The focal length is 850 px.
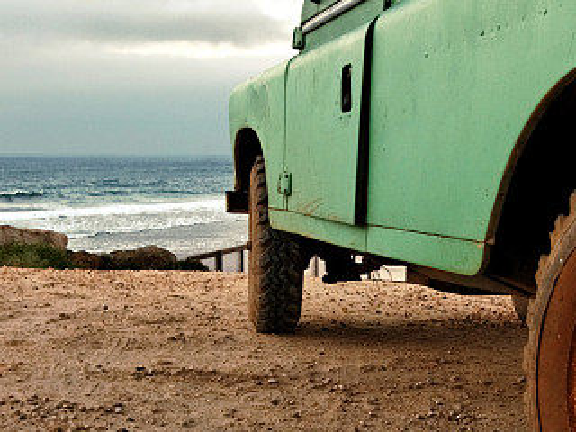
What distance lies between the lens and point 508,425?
335 cm

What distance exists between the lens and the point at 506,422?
3.40 m

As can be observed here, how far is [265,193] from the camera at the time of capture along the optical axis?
5.36 m

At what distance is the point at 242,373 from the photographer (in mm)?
4304

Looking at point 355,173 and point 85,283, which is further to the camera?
point 85,283

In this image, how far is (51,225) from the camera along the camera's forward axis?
129 ft

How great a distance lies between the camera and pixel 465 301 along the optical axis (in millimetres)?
7011

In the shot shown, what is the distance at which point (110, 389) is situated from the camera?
3.99m

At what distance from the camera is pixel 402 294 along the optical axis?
742cm

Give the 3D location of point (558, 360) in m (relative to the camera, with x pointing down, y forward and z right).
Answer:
(0.33, 1.86, 0.62)

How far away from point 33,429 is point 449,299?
430 centimetres

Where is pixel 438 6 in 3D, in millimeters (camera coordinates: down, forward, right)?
(-635, 2537, 458)

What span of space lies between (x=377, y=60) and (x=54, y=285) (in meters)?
5.21

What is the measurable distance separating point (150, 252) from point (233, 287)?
32.6ft

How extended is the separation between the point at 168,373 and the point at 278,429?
107cm

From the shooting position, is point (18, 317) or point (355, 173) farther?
point (18, 317)

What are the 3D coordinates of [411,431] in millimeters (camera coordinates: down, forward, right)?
(844, 3297, 488)

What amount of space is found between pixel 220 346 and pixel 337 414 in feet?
5.11

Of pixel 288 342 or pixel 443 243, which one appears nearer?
pixel 443 243

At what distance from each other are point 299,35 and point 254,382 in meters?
1.89

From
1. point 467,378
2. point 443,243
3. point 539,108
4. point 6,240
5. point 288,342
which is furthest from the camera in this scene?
point 6,240

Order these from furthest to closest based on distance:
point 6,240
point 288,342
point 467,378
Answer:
point 6,240
point 288,342
point 467,378

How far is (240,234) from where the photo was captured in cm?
3707
